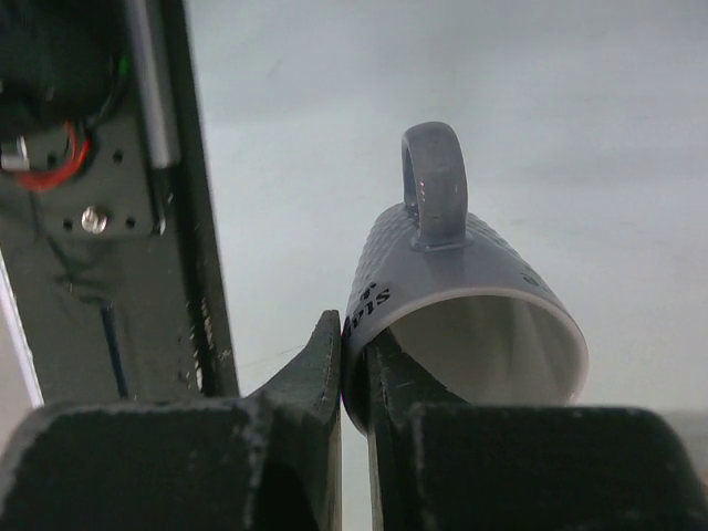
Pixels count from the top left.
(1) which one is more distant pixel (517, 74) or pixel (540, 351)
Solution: pixel (517, 74)
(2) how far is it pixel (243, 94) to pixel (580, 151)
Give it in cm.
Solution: roughly 20.5cm
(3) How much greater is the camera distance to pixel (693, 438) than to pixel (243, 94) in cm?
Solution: roughly 8.1cm
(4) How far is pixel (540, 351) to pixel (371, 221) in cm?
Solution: roughly 15.4cm
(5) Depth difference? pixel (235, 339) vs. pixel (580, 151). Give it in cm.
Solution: roughly 4.1cm
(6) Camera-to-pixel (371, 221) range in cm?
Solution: roughly 27.6cm
